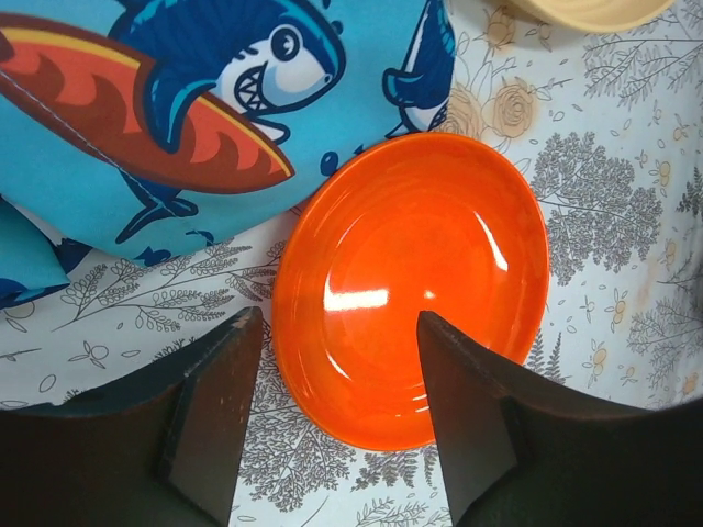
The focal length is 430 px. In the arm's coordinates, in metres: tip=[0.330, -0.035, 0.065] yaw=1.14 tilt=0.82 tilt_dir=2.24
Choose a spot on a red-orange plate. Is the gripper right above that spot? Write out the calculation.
Red-orange plate: at (428, 224)
Where the gripper would land: (305, 299)
Gap right in the image ≈ 0.066 m
Gap up in the image ≈ 0.028 m
Image right, in the arm's axes = (cos(yaw), sin(yaw)) = (cos(1.14), sin(1.14)) = (0.418, 0.909)
Image up, in the arm's axes = (-sin(yaw), cos(yaw)) = (-0.909, 0.418)
Move = gap right × image right + gap up × image up = 0.066 × (0.418, 0.909) + 0.028 × (-0.909, 0.418) = (0.002, 0.072) m
Goal = tip + move = (0.330, -0.035) + (0.002, 0.072) = (0.332, 0.037) m
Length of the move = √(0.002² + 0.072²) = 0.072 m
Lined up (within 0.02 m)? 0.072 ≥ 0.02, so no
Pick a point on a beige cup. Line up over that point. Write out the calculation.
Beige cup: at (597, 19)
Where the gripper would land: (305, 299)
Gap right in the image ≈ 0.147 m
Gap up in the image ≈ 0.127 m
Image right, in the arm's axes = (cos(yaw), sin(yaw)) = (cos(1.14), sin(1.14)) = (0.418, 0.909)
Image up, in the arm's axes = (-sin(yaw), cos(yaw)) = (-0.909, 0.418)
Move = gap right × image right + gap up × image up = 0.147 × (0.418, 0.909) + 0.127 × (-0.909, 0.418) = (-0.054, 0.187) m
Goal = tip + move = (0.330, -0.035) + (-0.054, 0.187) = (0.276, 0.152) m
Length of the move = √((-0.054)² + 0.187²) = 0.195 m
Lined up before the move (within 0.02 m)? 0.195 ≥ 0.02, so no
